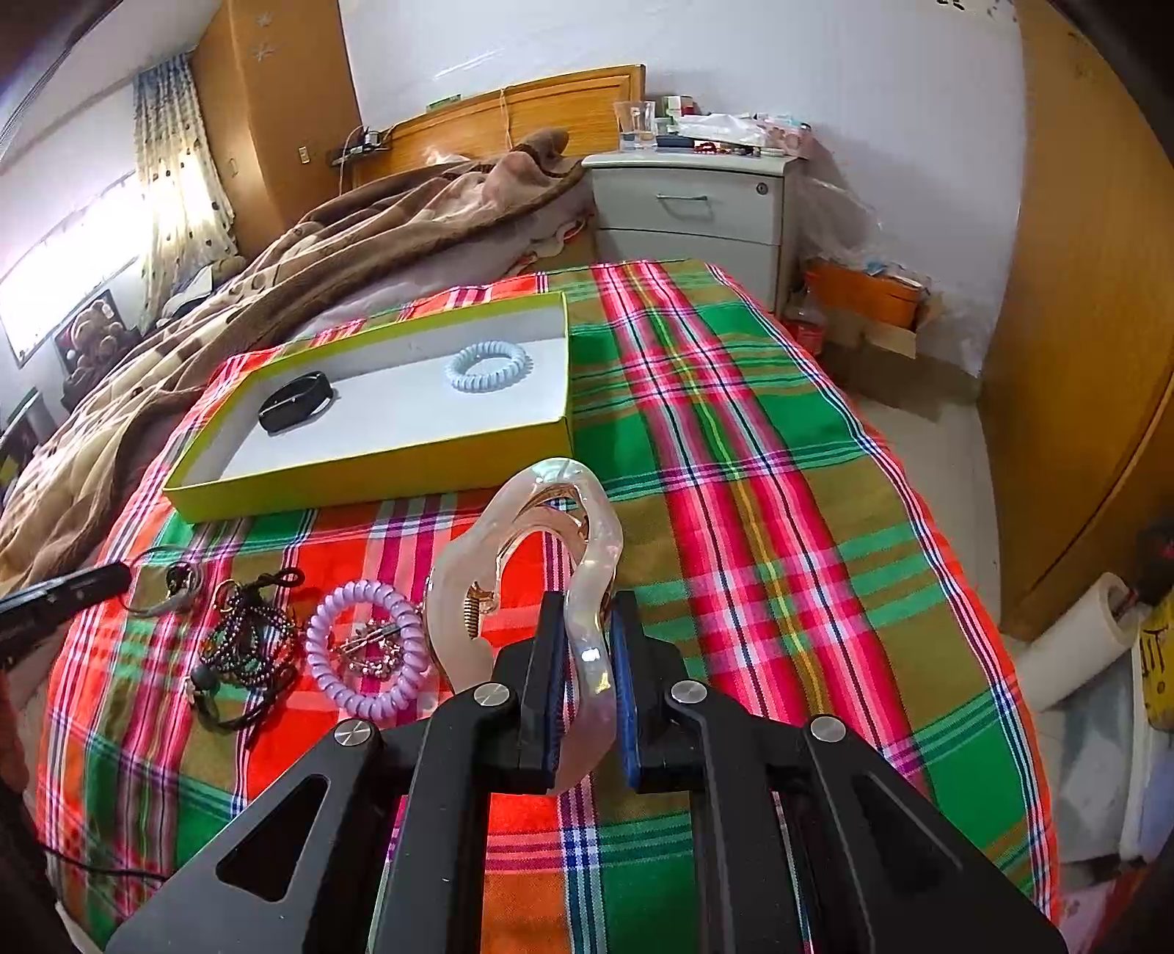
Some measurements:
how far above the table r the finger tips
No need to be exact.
3 centimeters

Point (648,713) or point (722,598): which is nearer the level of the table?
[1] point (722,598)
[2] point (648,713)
1

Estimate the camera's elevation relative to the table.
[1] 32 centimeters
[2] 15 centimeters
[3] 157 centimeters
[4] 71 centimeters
2

